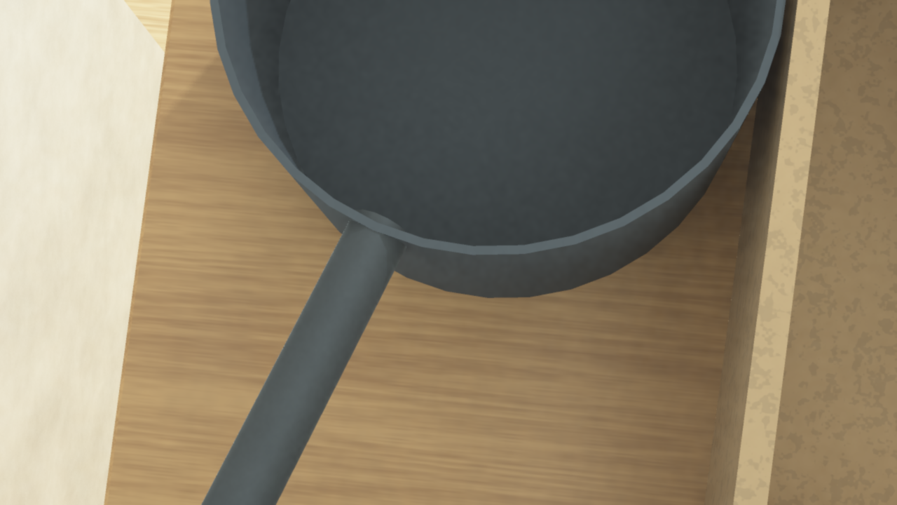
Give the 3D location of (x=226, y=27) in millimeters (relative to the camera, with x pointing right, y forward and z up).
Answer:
(-78, 601, 79)

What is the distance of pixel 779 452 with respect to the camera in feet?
2.185

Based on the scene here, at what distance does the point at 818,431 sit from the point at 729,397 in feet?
0.205

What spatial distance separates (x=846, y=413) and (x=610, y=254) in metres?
0.121

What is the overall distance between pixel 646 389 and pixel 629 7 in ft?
0.513

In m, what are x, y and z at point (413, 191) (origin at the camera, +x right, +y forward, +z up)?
(-0.014, 0.693, 0.025)

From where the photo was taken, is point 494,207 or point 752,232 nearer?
point 752,232

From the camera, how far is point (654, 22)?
69.9 centimetres

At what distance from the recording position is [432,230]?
690mm

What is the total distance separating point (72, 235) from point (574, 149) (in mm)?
623

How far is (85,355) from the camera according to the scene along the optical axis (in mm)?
1285

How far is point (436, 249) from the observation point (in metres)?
0.575

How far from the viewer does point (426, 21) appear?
2.314 feet

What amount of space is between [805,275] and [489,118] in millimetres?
141

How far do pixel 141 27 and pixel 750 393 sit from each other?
900 mm

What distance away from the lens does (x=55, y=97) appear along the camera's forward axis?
115.9cm

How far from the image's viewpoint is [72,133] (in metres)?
1.204

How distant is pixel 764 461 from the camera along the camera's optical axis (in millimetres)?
551

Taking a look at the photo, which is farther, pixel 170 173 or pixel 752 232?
pixel 170 173

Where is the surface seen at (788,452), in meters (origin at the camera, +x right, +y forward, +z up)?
(0.132, 0.666, -0.078)
